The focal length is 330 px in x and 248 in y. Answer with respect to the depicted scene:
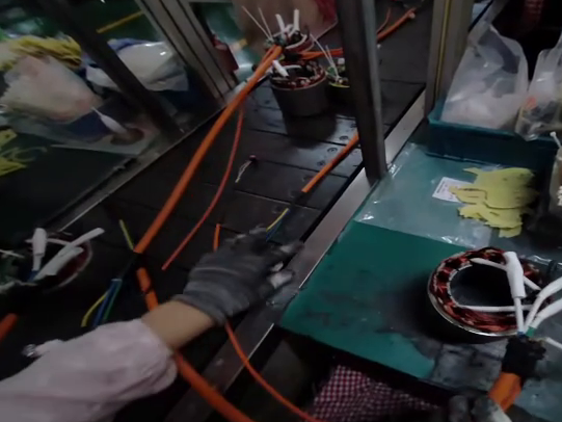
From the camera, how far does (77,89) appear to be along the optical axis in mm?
862

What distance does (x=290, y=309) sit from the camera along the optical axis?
1.383 ft

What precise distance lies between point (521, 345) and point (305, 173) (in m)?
0.491

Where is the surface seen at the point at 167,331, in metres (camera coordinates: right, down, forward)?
(-0.111, 0.162, 0.350)

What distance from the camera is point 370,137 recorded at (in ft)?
1.523

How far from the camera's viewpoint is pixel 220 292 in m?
0.369

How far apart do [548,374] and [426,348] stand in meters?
0.132

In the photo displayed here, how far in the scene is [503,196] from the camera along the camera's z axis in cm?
44.0

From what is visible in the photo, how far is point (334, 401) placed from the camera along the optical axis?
16.69 inches

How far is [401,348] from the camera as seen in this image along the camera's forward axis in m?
0.344

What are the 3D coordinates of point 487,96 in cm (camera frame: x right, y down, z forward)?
(37.0, -27.7, 54.8)

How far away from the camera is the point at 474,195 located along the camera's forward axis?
1.516 feet

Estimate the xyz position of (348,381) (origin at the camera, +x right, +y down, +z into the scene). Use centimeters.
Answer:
(9.6, 33.4, 44.2)

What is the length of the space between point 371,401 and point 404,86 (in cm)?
81.9

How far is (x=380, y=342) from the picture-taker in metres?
0.356

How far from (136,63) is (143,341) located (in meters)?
0.758

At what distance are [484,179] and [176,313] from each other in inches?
19.77
